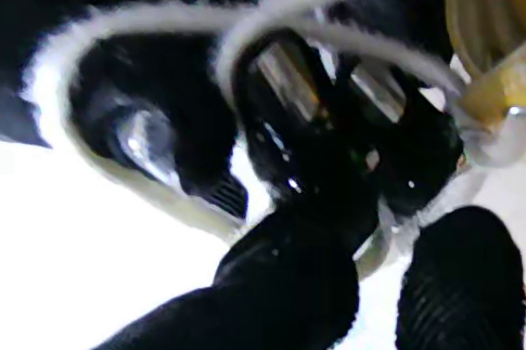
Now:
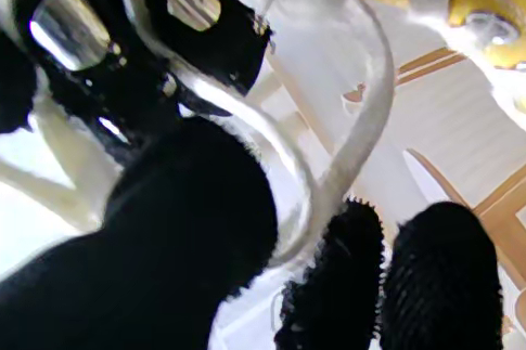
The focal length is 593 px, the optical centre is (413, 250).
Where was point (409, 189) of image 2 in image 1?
hidden
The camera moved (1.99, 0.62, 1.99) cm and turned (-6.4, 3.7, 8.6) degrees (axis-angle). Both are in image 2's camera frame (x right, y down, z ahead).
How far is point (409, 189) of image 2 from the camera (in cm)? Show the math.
Same point in image 1: hidden, so can't triangulate
Estimated depth ~ 46.7 cm
